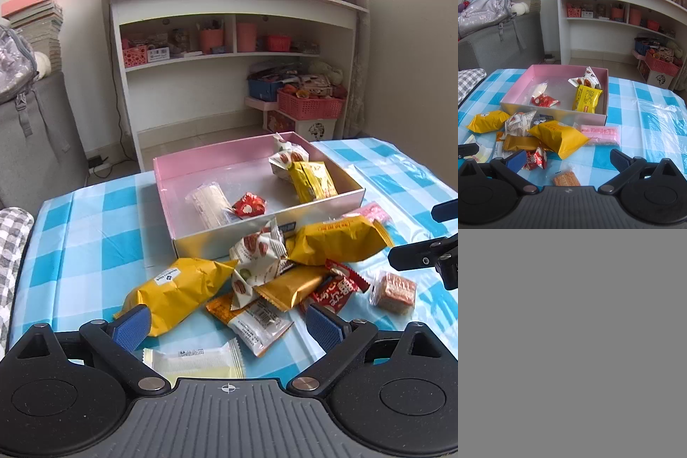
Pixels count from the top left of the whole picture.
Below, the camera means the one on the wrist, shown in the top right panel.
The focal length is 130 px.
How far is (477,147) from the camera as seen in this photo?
0.154m

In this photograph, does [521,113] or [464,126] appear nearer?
[521,113]

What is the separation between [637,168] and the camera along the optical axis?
7.2 centimetres

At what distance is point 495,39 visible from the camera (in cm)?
48.9

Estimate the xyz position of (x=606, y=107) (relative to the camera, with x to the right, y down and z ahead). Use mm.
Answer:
(69, -14, 264)

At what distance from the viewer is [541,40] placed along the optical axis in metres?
1.043

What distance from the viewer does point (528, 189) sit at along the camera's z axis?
0.053 meters

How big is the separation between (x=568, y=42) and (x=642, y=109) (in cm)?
96.7

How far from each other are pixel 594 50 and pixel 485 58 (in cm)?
102.6

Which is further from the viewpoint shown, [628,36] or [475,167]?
[628,36]

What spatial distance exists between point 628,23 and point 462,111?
117.6 centimetres

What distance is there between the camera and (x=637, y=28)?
0.925 m

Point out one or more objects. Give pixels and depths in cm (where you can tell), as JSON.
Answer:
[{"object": "red packet", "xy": [536, 158], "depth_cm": 20.2}, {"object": "backpack", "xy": [486, 18]}, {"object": "pink bar", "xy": [600, 135], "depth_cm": 23.9}, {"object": "pink box", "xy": [516, 88], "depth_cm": 34.9}, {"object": "yellow pack", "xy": [587, 98], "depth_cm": 28.5}, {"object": "clear-wrapped biscuit", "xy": [566, 179]}]

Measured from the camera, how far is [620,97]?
0.353 m

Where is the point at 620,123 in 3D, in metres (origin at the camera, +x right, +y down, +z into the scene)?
(0.112, 0.020, 0.289)

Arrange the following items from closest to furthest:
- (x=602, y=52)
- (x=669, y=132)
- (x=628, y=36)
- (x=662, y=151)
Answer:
(x=662, y=151) → (x=669, y=132) → (x=628, y=36) → (x=602, y=52)

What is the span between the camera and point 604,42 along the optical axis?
1123mm

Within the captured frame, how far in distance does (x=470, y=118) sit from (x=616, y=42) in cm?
129.7
